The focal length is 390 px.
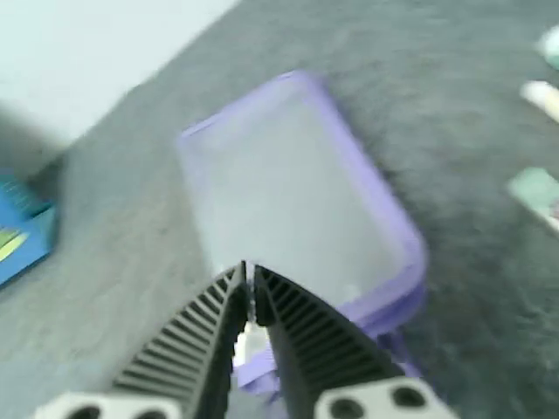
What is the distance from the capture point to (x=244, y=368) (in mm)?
218

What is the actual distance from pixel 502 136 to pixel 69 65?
0.410 m

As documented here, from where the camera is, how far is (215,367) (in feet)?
0.282

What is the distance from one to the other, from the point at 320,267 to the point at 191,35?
0.325m

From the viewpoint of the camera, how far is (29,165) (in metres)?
0.474

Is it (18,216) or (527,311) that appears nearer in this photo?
(527,311)

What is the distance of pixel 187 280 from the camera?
292mm

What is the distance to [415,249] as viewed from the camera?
0.205m

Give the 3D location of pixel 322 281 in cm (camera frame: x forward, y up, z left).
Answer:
(24.0, -4.3, -2.7)

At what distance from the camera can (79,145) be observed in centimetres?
46.3

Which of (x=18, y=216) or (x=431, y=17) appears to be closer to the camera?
(x=431, y=17)

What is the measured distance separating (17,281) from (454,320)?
1.345ft

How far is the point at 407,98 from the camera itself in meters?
0.267

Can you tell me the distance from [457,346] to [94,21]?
16.71 inches

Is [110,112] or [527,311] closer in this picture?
[527,311]

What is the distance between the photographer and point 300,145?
11.66 inches

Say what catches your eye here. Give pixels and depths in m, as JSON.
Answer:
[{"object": "pouch", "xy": [297, 202], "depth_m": 0.275}, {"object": "blue box", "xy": [22, 236], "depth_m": 0.385}]

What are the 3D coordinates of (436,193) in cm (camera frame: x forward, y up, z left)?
(22.9, 1.0, -9.2)
